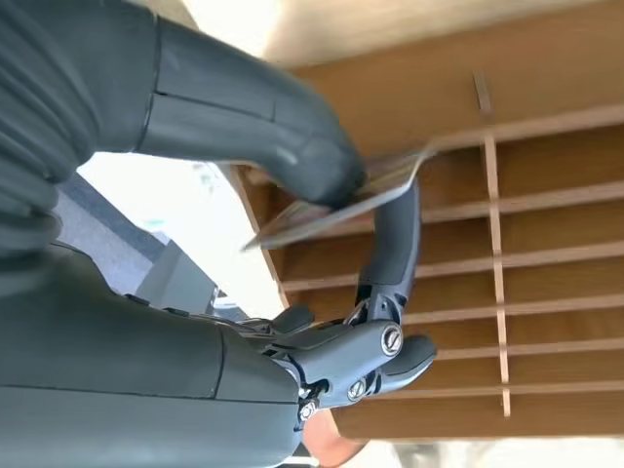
Q: What's the camera depth reading for the spot at 312,246? Round it. Write numbers in words.
A: Twenty centimetres
Q: Next, the distance between the spot at 487,112 and the spot at 574,59. Round it. Write numbers in words.
A: Four centimetres
Q: At what distance from the camera does the spot at 112,184 appear? Round it. Write numbers in words.
A: Twenty-three centimetres
Q: For the spot at 607,71 and the spot at 168,214, which is farther from the camera?
A: The spot at 168,214
Q: Where along the depth axis is the spot at 468,114, counting from the camera? Round it. Write numbers in words.
A: Fifteen centimetres
